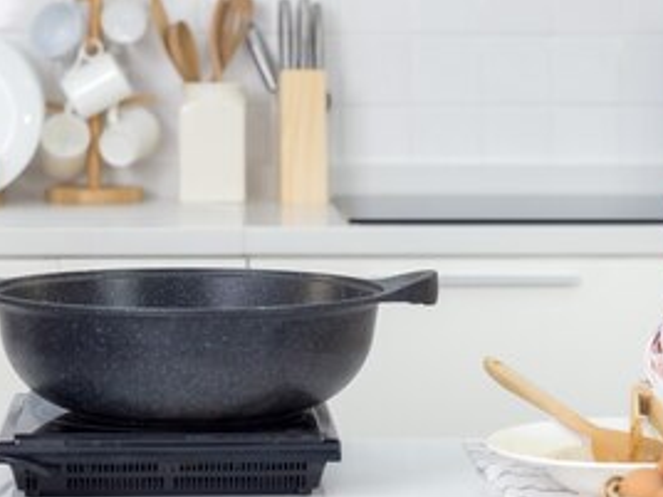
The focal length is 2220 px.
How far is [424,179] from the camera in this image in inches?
164

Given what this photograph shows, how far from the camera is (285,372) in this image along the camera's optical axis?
6.27 feet

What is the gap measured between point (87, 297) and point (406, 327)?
1.43 metres

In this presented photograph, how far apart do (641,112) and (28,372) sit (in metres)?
2.44

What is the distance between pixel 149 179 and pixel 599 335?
1.03 metres

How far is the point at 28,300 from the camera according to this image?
6.36 ft

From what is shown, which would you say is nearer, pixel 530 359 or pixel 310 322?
pixel 310 322

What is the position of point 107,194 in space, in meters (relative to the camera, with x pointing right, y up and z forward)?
(-0.40, 0.10, 3.99)

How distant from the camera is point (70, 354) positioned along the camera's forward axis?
1897 mm

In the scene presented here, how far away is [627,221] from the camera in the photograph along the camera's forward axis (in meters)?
3.65

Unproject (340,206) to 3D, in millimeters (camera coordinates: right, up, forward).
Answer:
(15, 75, 3950)

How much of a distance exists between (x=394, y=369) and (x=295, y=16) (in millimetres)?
848

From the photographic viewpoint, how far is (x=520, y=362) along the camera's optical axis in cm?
353

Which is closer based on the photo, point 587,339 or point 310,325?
point 310,325

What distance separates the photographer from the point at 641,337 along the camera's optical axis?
3524 millimetres

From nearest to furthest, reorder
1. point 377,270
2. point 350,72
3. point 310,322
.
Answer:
point 310,322 → point 377,270 → point 350,72

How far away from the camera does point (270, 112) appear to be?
13.7 feet

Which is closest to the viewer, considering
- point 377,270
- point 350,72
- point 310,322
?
point 310,322

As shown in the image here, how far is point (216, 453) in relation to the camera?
6.27ft

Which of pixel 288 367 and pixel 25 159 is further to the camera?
pixel 25 159

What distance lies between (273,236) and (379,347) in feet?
0.81

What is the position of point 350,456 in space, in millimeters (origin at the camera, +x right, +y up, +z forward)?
(18, -198, 2129)

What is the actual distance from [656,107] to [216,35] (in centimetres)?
84
